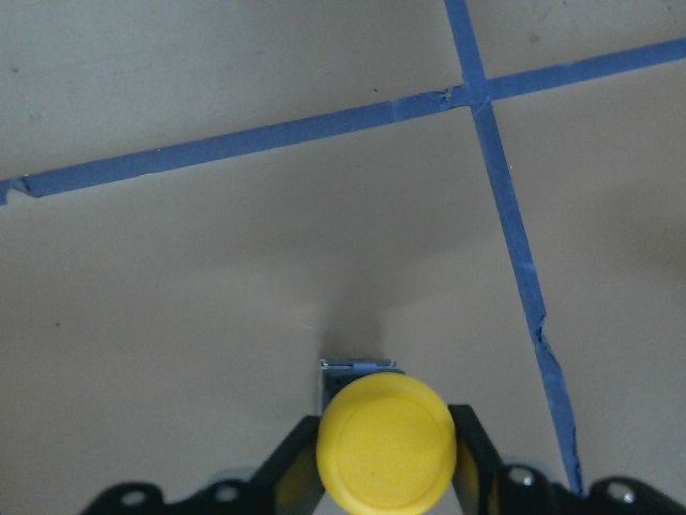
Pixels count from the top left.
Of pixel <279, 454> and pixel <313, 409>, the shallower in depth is pixel <279, 454>.
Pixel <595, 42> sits 235 mm from the camera.
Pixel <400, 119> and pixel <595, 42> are 102 mm apart.
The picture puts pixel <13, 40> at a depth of 210 mm.
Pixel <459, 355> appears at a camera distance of 220 mm.
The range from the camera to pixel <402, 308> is 219 mm.
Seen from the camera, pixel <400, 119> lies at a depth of 224 mm.
